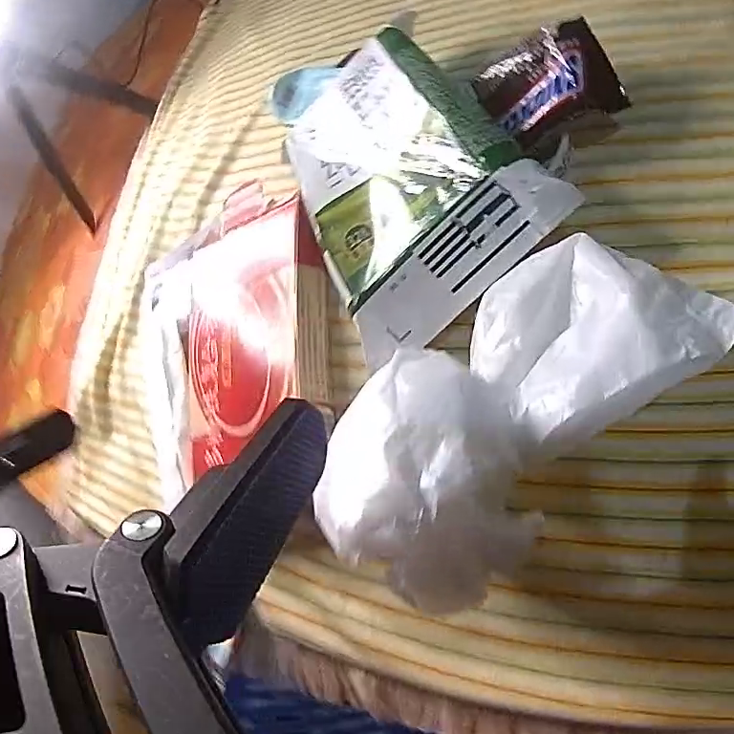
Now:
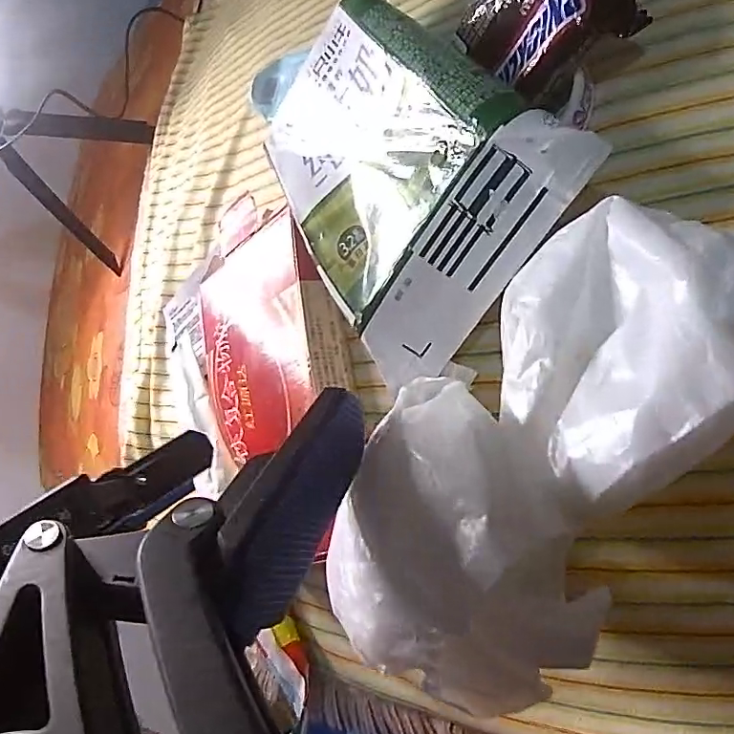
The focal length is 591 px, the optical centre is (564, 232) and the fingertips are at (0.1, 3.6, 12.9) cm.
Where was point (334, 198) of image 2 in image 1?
[346, 199]
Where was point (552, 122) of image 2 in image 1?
[543, 171]
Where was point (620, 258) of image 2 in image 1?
[581, 276]
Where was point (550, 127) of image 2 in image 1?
[540, 174]
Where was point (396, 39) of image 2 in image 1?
[423, 79]
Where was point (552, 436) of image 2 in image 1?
[514, 393]
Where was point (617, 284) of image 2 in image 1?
[576, 295]
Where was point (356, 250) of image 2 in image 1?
[361, 245]
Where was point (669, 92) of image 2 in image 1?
[634, 164]
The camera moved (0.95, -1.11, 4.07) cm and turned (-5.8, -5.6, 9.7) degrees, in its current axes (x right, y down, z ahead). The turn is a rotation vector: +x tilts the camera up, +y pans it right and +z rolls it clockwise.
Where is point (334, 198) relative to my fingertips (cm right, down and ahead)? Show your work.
Same point in image 1: (346, 199)
Lens distortion: small
Without the rotation = (346, 199) rotated by (5.8, 5.6, -9.7) degrees = (401, 172)
Disparity in x = 401 - 334 = 67 px
Pixels from centre = 401 - 564 = -163 px
Depth = (focal length · move right - pixels from centre · move ahead) / disparity = (591 · 0.95 - (-163) · 4.07) / 67 = (561.45 - (-663.41)) / 67 = 1224.86 / 67 = 18.3 cm
Right of the camera ≈ -7.5 cm
Down from the camera ≈ -1.1 cm
Offset = (right, down, depth) - fingertips = (-7.5, -1.1, 18.3) - (0.1, 3.6, 12.9) = (-7.6, -4.7, 5.4) cm
Would the fingertips close on that exact spot? no
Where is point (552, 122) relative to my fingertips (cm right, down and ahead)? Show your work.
Same point in image 1: (543, 171)
Lens distortion: small
Without the rotation = (543, 171) rotated by (5.8, 5.6, -9.7) degrees = (585, 109)
Disparity in x = 585 - 552 = 33 px
Pixels from centre = 585 - 564 = 21 px
Depth = (focal length · move right - pixels from centre · move ahead) / disparity = (591 · 0.95 - 21 · 4.07) / 33 = (561.45 - 85.47) / 33 = 475.98 / 33 = 14.4 cm
Right of the camera = (x - centre x) · depth / focal length = (552 - 564) · 14.4 / 591 = -0.3 cm
Down from the camera = (y - centre y) · depth / focal length = (122 - 232) · 14.4 / 591 = -2.7 cm
Offset = (right, down, depth) - fingertips = (-0.3, -2.7, 14.4) - (0.1, 3.6, 12.9) = (-0.4, -6.3, 1.5) cm
Would the fingertips close on that exact spot? no
